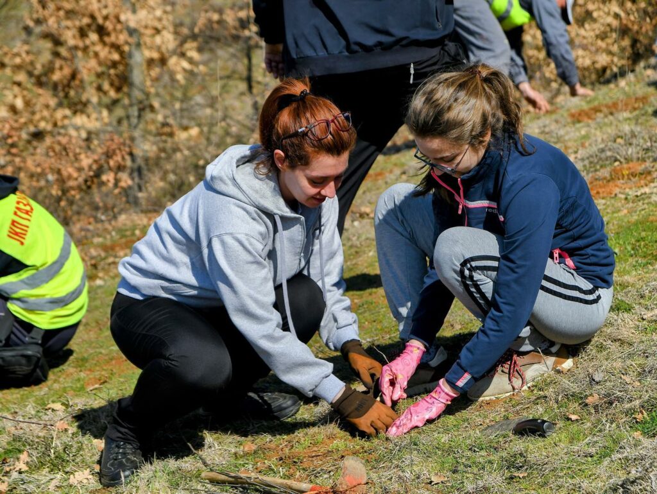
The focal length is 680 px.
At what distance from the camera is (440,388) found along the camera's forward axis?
2.79 metres

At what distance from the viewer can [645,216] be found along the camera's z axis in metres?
4.61

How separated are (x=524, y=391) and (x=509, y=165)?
1022mm

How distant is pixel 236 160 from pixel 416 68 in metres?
1.28

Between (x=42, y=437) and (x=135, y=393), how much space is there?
31.9 inches

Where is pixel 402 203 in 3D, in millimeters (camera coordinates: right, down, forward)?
(353, -207, 3229)

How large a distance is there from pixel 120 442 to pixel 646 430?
2106 millimetres

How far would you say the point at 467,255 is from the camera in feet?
9.02

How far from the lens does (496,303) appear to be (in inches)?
104

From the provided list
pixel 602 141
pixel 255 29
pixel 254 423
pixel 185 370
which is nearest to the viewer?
pixel 185 370

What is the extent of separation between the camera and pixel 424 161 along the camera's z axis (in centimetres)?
288

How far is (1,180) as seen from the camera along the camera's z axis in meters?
4.46

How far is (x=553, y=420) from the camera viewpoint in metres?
2.65

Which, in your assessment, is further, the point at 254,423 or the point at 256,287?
the point at 254,423

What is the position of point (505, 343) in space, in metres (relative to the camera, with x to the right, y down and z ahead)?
(0.70, 0.38, 2.66)

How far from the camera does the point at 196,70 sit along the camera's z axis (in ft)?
43.4

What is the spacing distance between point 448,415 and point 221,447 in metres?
1.04

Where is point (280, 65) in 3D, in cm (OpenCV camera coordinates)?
(-30, -114, 425)

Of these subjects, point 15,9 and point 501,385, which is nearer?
point 501,385

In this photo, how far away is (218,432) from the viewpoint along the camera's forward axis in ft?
10.8

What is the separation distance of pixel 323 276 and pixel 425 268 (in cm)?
49

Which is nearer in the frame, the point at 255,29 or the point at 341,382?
the point at 341,382

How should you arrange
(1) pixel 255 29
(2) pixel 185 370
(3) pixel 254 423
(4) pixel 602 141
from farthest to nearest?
(1) pixel 255 29 → (4) pixel 602 141 → (3) pixel 254 423 → (2) pixel 185 370
